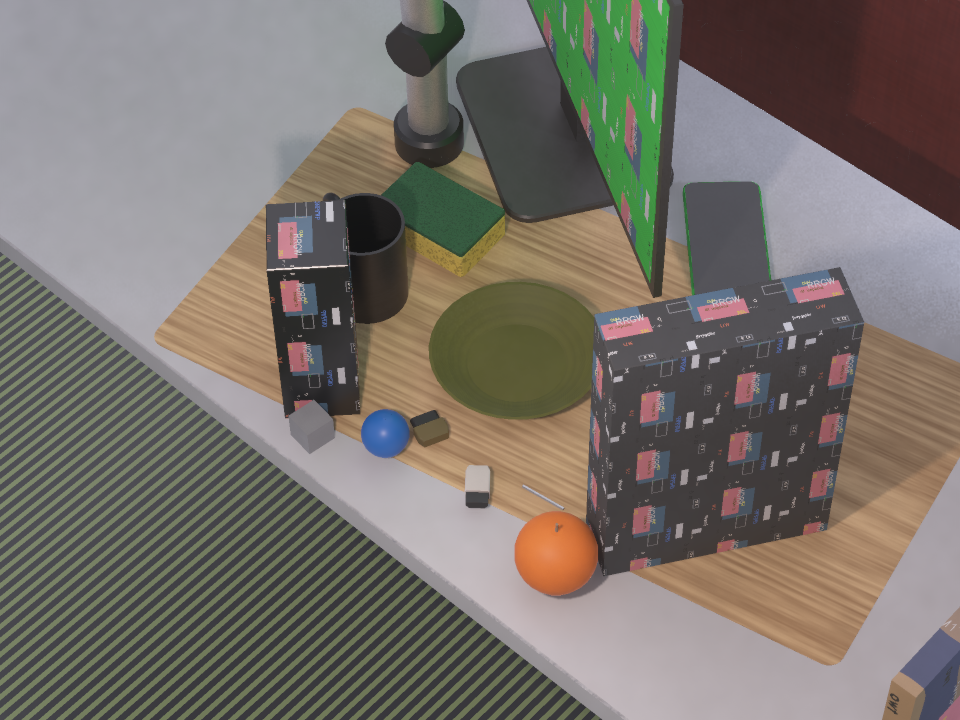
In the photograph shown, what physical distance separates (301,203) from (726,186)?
18.71 inches

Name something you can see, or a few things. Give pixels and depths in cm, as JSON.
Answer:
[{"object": "plug", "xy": [429, 428], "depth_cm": 211.8}, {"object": "box", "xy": [719, 418], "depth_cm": 189.1}]

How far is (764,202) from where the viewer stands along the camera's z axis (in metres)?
2.30

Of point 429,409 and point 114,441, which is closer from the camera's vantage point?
point 429,409

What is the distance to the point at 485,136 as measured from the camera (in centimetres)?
234.0

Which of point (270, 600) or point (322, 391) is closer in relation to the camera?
point (322, 391)

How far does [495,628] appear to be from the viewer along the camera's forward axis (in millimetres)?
2019

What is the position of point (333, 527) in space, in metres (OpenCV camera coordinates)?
(-0.172, 0.197, 2.809)

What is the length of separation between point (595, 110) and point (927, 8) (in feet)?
1.21

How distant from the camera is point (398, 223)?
2.18m

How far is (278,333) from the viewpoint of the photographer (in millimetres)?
2045

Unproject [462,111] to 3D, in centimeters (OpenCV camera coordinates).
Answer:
(-1.7, -24.7, 237.6)

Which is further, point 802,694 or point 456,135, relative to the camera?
point 456,135

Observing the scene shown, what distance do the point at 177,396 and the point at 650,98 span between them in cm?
111.1

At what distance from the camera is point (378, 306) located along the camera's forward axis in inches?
86.25

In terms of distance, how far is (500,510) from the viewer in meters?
2.08

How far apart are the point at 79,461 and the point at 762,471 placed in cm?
115.5

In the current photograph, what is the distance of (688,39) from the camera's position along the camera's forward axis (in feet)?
8.54
